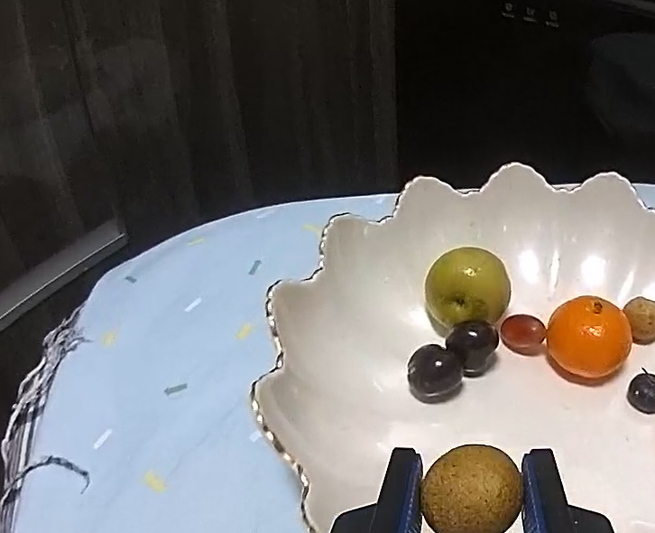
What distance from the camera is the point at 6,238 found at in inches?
19.48

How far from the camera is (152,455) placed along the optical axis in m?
0.276

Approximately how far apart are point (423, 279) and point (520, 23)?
0.381 m

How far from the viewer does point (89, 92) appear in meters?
0.500

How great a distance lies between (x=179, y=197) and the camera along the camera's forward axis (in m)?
0.630

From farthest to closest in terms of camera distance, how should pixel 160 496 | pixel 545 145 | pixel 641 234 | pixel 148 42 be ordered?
pixel 545 145 > pixel 148 42 > pixel 641 234 > pixel 160 496

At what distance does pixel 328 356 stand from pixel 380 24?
55.7cm

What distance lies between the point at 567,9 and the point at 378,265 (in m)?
0.378

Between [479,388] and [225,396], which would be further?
[225,396]

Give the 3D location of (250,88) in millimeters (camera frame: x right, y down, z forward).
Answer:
(-98, -208, 630)

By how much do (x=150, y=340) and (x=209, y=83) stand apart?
35.0cm

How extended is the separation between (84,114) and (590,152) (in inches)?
21.02

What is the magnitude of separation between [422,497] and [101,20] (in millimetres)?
529

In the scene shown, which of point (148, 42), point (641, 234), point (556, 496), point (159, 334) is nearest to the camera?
point (556, 496)

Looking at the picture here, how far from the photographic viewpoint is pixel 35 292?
0.536 meters

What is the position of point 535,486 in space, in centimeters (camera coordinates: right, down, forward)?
(3.8, 4.1, 9.3)

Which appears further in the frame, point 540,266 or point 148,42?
point 148,42

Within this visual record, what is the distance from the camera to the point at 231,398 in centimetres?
30.2

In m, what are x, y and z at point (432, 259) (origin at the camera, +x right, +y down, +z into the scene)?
(0.062, -0.004, 0.323)

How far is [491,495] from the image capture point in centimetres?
9.8

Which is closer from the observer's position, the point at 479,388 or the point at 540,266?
the point at 479,388

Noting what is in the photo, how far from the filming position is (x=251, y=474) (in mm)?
261

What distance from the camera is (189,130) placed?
23.69 inches
